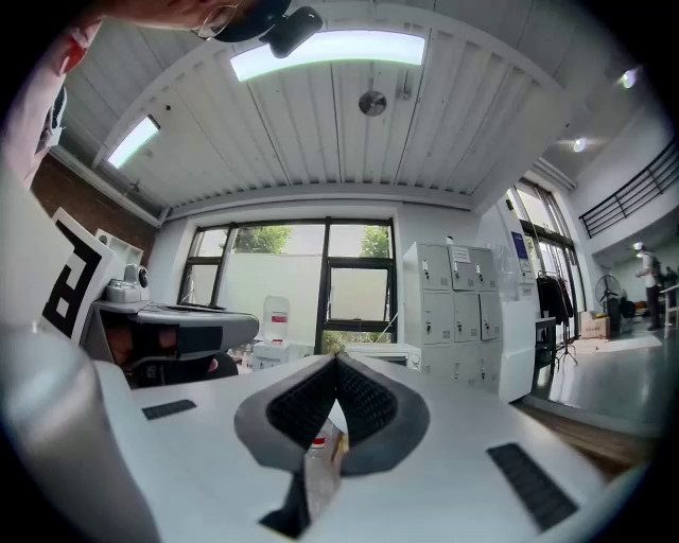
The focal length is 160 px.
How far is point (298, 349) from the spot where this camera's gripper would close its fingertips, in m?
2.082

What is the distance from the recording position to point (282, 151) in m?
1.507

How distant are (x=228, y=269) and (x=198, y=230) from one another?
4.094ft

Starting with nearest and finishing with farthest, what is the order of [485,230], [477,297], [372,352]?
[372,352]
[477,297]
[485,230]

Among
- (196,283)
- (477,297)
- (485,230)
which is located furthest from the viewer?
(196,283)

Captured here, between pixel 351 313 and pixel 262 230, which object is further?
pixel 262 230

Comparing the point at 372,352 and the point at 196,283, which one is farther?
the point at 196,283

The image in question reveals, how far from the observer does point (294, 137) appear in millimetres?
1349

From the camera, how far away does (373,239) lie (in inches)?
87.63

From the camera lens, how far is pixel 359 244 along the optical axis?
2.216 metres

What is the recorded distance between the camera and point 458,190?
72.61 inches

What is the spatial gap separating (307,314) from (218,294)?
4.816 ft

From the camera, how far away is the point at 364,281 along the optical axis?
2119mm

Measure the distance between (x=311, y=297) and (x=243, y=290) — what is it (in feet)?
3.378

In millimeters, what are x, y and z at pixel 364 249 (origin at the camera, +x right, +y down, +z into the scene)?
(350, -355, 2192)

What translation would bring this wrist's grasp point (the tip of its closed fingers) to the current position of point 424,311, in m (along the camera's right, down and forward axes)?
(0.705, 0.240, 1.097)

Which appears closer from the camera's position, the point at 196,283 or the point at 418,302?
the point at 418,302

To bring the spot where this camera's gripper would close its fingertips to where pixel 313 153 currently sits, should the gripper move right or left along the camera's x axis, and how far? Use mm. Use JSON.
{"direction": "left", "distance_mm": 285}

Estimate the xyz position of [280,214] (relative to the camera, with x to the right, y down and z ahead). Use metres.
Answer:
(-0.874, -0.907, 2.240)

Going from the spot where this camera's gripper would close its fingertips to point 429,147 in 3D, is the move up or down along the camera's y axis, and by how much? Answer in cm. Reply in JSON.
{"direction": "up", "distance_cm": 144.6}

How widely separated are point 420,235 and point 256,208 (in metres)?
2.302

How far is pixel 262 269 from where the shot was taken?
2.172 m

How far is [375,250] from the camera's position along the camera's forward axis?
7.143 feet

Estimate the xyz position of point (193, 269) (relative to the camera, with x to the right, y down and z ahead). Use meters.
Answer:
(-2.577, -0.098, 2.272)

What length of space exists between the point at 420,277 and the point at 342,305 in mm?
1112

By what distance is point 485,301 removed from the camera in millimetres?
1163

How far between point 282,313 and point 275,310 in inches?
3.12
